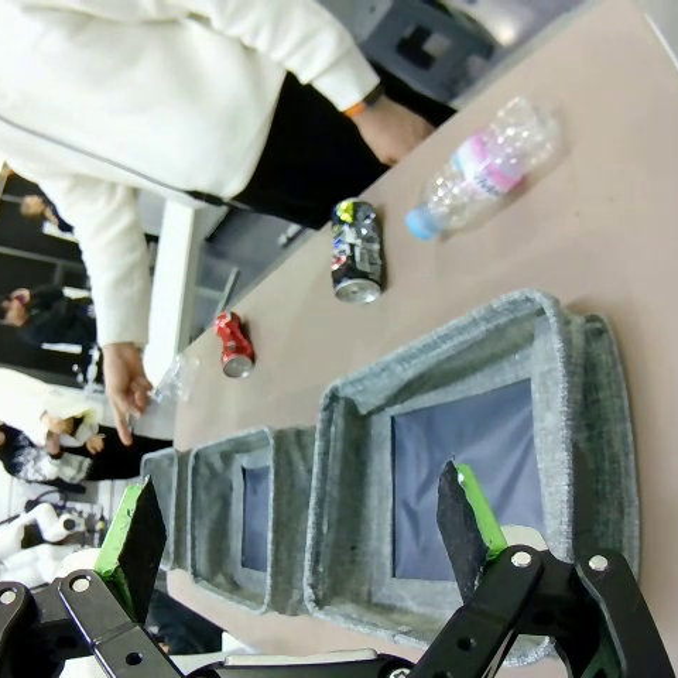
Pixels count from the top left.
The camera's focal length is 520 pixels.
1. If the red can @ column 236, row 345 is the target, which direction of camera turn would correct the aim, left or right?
Left.
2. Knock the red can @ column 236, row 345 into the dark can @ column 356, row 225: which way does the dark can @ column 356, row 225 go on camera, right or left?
Right.
